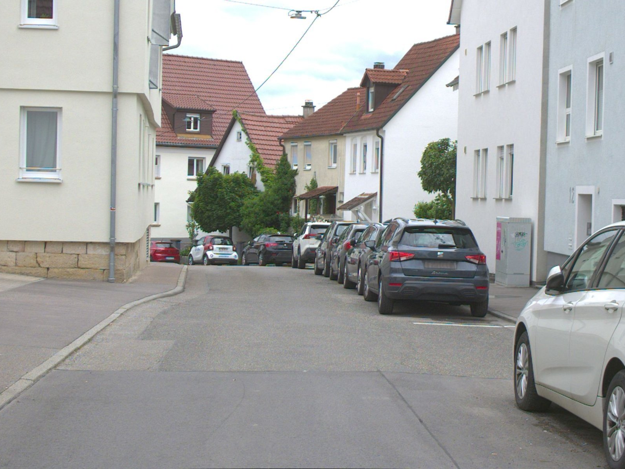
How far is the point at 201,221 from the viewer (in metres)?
76.0

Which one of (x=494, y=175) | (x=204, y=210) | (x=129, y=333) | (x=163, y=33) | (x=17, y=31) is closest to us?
(x=129, y=333)

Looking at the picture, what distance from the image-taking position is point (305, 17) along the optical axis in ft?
125

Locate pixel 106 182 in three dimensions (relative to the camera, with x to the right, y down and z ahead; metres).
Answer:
(-4.11, -1.03, 26.67)

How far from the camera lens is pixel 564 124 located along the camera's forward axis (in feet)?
90.7

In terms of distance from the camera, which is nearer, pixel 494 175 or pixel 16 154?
pixel 16 154

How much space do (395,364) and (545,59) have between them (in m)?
17.4

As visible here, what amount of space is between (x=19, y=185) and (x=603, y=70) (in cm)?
1151

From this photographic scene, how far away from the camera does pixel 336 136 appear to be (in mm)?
64618

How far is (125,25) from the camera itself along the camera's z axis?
87.0ft

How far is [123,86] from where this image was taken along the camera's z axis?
26571 mm

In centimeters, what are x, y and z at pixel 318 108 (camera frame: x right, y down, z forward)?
(32, -721, 7701)

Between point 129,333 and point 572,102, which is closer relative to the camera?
point 129,333

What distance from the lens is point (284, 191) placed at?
6868cm

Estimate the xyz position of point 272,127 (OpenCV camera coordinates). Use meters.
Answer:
(-2.20, -5.92, 74.60)

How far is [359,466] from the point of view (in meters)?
8.22

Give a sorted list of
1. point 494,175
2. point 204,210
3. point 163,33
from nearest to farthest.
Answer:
point 163,33 < point 494,175 < point 204,210

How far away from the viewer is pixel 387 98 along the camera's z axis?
6004 centimetres

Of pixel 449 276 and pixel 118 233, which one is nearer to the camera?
pixel 449 276

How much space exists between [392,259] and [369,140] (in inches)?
1555

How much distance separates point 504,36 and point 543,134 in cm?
551

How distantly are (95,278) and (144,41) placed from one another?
4.80 meters

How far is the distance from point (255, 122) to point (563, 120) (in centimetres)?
4709
